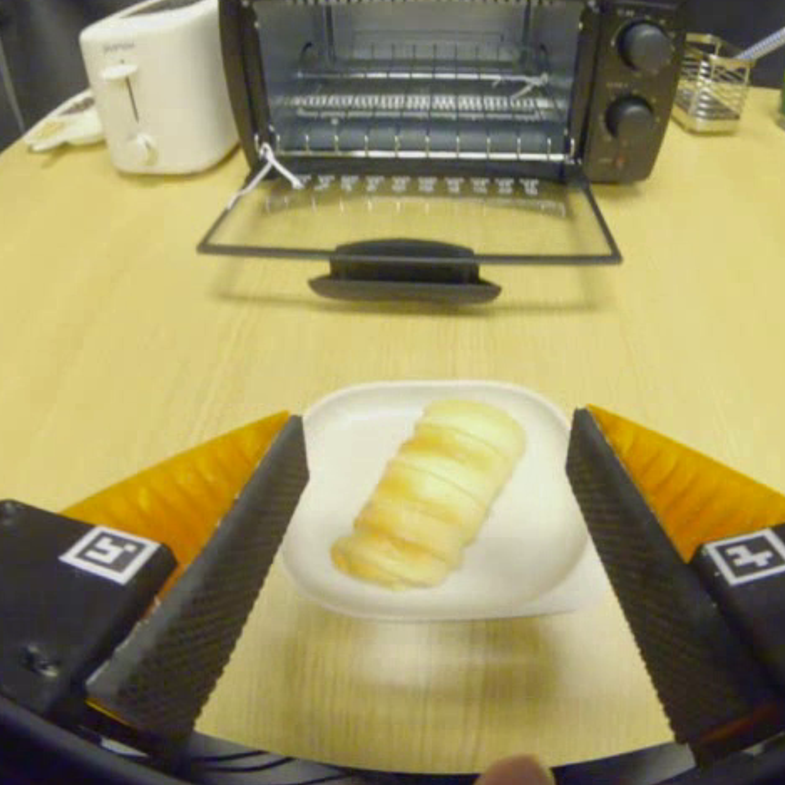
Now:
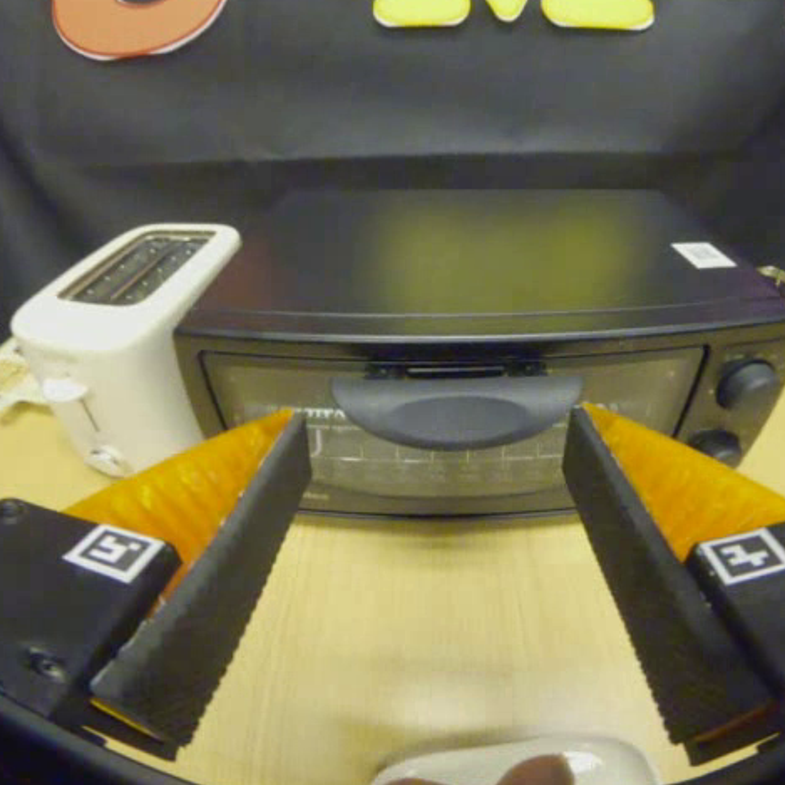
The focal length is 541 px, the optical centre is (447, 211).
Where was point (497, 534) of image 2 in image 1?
[450, 189]
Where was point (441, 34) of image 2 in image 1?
out of view
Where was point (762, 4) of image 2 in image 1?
out of view
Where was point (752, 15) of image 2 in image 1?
out of view
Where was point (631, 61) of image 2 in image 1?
out of view
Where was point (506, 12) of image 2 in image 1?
out of view
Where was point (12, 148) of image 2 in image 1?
out of view
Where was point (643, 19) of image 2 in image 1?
out of view
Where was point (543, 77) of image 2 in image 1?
out of view
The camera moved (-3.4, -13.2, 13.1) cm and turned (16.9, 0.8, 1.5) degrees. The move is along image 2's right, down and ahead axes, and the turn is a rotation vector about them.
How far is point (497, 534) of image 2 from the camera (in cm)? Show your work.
In image 1: (450, 189)
Lens distortion: too large to triangulate
Estimated depth: about 28.3 cm
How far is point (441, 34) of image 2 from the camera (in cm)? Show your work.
In image 1: out of view, so can't triangulate
Estimated depth: about 61.8 cm
